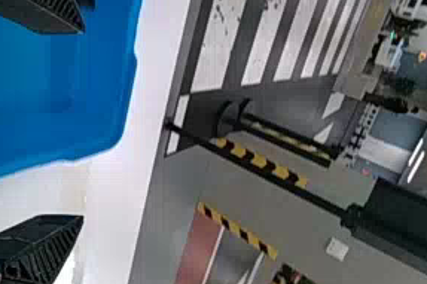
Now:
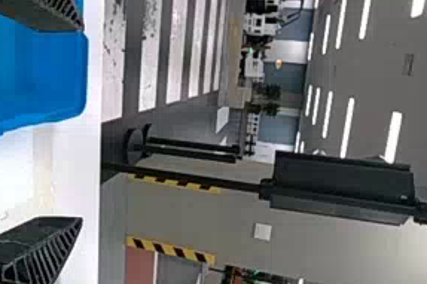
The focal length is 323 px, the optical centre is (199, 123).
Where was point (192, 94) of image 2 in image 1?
[306, 74]
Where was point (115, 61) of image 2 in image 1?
[227, 30]
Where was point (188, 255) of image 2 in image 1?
[251, 240]
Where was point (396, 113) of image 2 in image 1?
out of view
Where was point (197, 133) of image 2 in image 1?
[299, 115]
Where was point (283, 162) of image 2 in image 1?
[381, 197]
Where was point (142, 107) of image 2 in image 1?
[245, 81]
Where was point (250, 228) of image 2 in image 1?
[324, 240]
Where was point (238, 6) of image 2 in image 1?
out of view
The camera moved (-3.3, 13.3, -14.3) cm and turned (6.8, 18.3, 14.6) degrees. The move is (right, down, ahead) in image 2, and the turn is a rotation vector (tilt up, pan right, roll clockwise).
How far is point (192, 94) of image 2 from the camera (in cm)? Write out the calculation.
Match in image 1: (306, 74)
Lens distortion: small
With the camera's turn undone = (306, 74) rotated by (-6.8, -18.3, -14.6) degrees = (189, 103)
Parallax in y = 103 - 94 = 9 px, too small to triangulate
Depth by eye ≈ 460.4 cm
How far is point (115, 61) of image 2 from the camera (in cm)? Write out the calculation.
Match in image 1: (227, 30)
Lens distortion: small
With the camera's turn undone = (227, 30) rotated by (-6.8, -18.3, -14.6) degrees = (104, 77)
Parallax in y = 77 - 61 = 16 px
Pixels from centre = 77 - 123 = -46 px
Depth = (focal length * move down - pixels from centre * move ahead) / parallax = (323 * 13.3 - (-46) * (-14.3)) / 16 = (4295.9 - 657.8) / 16 = 3638.1 / 16 = 227.4 cm
